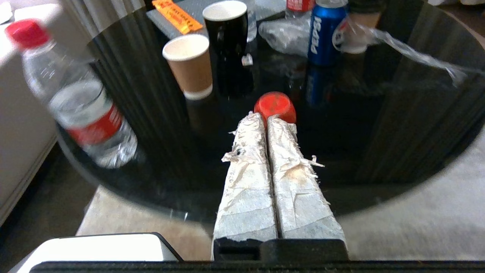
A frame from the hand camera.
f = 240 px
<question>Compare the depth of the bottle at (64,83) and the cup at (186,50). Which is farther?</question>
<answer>The cup.</answer>
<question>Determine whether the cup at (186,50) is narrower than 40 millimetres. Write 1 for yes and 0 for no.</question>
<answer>0</answer>
